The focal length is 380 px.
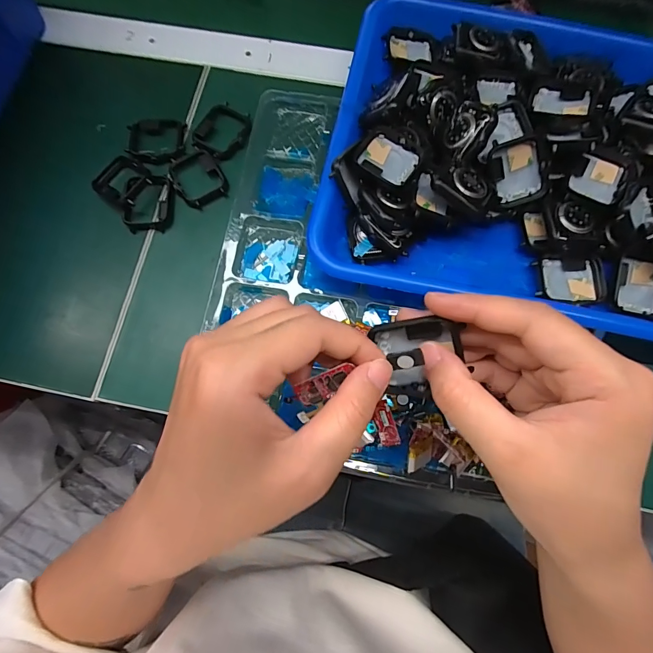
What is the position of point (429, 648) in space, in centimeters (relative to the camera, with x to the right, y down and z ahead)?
(7.6, 23.7, 27.8)

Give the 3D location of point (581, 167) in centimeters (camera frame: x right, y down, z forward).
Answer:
(17.5, -11.0, 26.1)

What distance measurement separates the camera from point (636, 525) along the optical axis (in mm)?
152

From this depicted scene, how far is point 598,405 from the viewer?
0.138m

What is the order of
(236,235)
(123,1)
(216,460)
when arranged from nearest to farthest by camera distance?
1. (216,460)
2. (236,235)
3. (123,1)

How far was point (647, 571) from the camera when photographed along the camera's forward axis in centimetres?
16.4

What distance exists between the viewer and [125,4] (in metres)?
1.095

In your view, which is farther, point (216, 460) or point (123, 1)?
point (123, 1)

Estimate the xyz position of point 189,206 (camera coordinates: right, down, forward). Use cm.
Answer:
(-10.7, -9.4, 29.6)

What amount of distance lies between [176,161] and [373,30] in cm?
18.7

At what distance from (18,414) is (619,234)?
0.869 metres

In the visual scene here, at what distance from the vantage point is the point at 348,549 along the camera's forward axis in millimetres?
356

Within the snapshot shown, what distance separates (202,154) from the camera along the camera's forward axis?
0.991ft

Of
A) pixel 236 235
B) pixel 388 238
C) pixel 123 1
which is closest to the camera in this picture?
pixel 388 238

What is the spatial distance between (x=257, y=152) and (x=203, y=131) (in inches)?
1.98

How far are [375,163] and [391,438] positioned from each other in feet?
0.605

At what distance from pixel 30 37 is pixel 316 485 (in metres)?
0.441

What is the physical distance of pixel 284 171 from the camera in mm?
303

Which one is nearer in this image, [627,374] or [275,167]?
[627,374]

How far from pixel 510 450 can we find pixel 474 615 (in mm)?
232

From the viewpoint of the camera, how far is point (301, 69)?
1.122 feet

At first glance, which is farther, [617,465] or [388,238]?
[388,238]

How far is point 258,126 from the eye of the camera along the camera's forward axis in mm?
305
